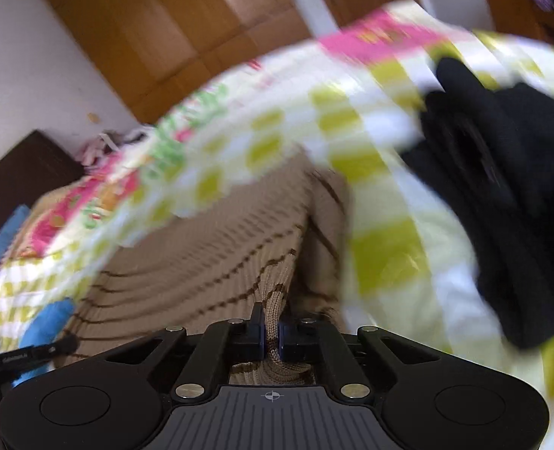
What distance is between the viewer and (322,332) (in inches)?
3.35

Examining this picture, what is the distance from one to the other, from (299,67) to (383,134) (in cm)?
31.6

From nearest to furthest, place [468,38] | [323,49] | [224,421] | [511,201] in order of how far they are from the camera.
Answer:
[224,421] < [511,201] < [468,38] < [323,49]

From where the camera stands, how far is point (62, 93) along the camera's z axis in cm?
146.5

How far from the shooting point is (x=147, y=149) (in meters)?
0.91

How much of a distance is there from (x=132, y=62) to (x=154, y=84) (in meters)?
0.30

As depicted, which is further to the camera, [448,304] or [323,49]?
[323,49]

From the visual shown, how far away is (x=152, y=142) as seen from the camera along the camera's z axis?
0.92 metres

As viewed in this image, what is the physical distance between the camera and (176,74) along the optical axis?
1.92 meters

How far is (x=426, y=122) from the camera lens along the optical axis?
0.671 ft

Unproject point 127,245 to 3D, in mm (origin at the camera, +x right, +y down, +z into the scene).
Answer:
(-264, 34, 448)

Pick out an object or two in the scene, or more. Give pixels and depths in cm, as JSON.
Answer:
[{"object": "bedspread", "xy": [386, 251], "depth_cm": 19.3}]

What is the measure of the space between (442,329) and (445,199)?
0.10 m

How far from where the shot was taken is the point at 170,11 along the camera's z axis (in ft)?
5.06

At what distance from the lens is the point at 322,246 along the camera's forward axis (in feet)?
0.65

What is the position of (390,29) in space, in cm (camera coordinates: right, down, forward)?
(32.4, -56.5, 61.3)

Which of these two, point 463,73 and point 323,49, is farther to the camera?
point 323,49

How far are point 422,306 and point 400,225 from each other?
68 mm
